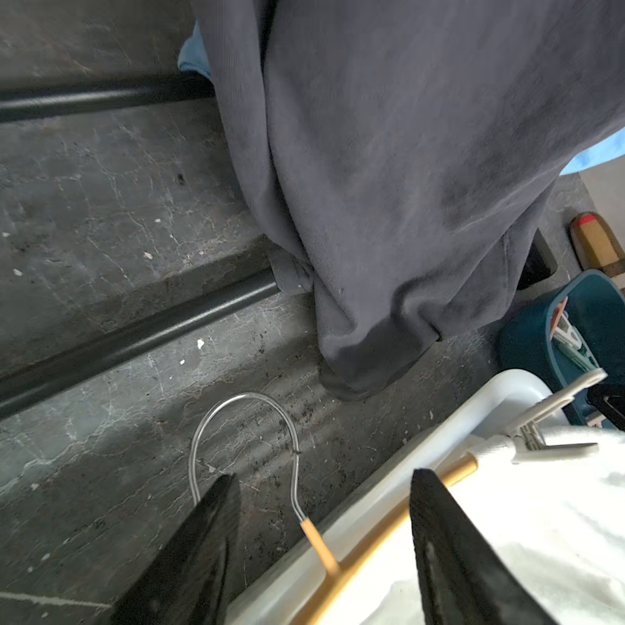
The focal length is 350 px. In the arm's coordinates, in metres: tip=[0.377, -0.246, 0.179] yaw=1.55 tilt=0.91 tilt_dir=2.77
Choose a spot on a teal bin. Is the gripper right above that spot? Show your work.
Teal bin: pixel (599, 313)
Where the gripper would land: (226, 465)
Error right in the picture ~ 0.399 m
Error up in the picture ~ 0.142 m
Picture right, in the arm's axes = (cos(yaw), sin(yaw)) = (cos(1.55), sin(1.55)) = (0.021, 1.000)
Picture up, in the arm's axes = (-sin(yaw), cos(yaw)) = (-1.000, 0.021)
Move = error right * picture right + error up * picture up = 0.399 * (0.021, 1.000) + 0.142 * (-1.000, 0.021) = (-0.134, 0.402) m
New position = tip + move = (0.377, -0.246) + (-0.134, 0.402) = (0.243, 0.156) m
Length of the move = sqrt((-0.134)**2 + 0.402**2) = 0.424 m
Lined up (within 0.02 m)? 0.424 >= 0.02, so no
